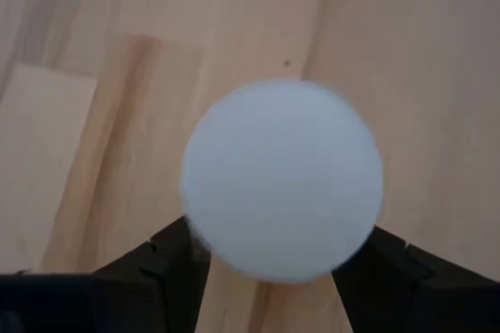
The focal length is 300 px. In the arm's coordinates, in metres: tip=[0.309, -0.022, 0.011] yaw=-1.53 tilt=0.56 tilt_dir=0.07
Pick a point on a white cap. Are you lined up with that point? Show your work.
White cap: at (282, 179)
Going straight down, the gripper lands at: (272, 221)
Gap right in the picture ≈ -0.001 m
Gap up in the picture ≈ 0.008 m
Picture right, in the arm's axes = (cos(yaw), sin(yaw)) = (cos(-1.53), sin(-1.53)) = (0.041, -0.999)
Picture up, in the arm's axes = (-sin(yaw), cos(yaw)) = (0.999, 0.041)
Move = gap right · picture right + gap up · picture up = -0.001 · (0.041, -0.999) + 0.008 · (0.999, 0.041) = (0.008, 0.001) m
New position = tip + move = (0.309, -0.022) + (0.008, 0.001) = (0.317, -0.021) m
Length of the move = √(0.008² + 0.001²) = 0.008 m
Lined up (within 0.02 m)? 0.008 < 0.02, so yes
